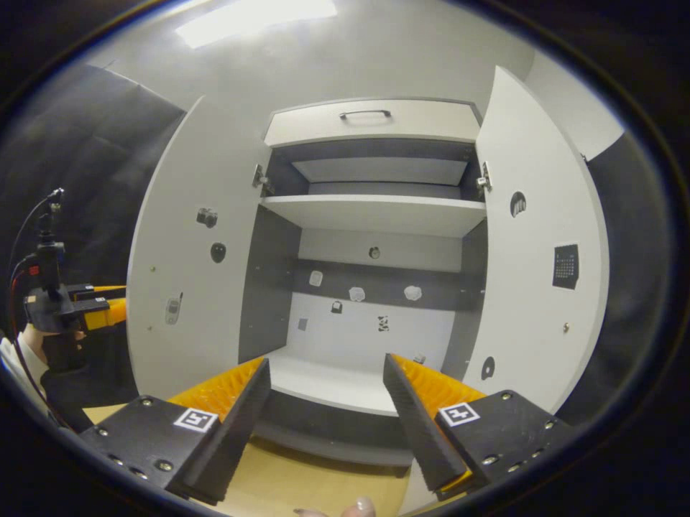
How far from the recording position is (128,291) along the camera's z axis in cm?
20.2

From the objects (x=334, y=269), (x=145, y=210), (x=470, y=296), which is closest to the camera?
(x=145, y=210)

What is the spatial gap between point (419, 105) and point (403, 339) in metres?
0.687

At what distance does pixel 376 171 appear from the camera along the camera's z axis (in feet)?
2.015

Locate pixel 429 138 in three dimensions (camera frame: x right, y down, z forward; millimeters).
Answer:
(183, -283, 399)

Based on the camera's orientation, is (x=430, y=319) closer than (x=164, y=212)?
No

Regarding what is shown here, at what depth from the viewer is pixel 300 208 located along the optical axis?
1.682 feet

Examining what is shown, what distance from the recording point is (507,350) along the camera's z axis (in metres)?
0.203

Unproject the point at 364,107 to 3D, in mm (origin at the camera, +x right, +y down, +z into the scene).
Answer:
(56, -409, 437)

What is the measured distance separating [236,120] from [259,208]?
0.242 m

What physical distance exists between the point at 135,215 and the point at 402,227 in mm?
892

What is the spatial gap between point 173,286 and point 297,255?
0.444 meters

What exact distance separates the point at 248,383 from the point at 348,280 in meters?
0.566

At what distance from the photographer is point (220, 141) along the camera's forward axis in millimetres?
337

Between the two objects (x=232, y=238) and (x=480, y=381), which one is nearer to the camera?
(x=480, y=381)

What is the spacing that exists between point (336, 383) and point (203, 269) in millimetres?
440

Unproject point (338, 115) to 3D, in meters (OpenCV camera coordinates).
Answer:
(-0.005, -0.386, 0.451)

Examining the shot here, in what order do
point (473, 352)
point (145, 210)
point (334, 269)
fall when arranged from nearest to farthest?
point (145, 210) → point (473, 352) → point (334, 269)

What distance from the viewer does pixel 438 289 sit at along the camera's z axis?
0.595 m

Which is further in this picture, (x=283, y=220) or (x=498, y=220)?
(x=283, y=220)

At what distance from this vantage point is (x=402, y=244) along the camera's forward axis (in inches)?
25.11

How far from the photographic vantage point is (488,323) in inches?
11.34

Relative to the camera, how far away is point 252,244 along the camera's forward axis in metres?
0.482
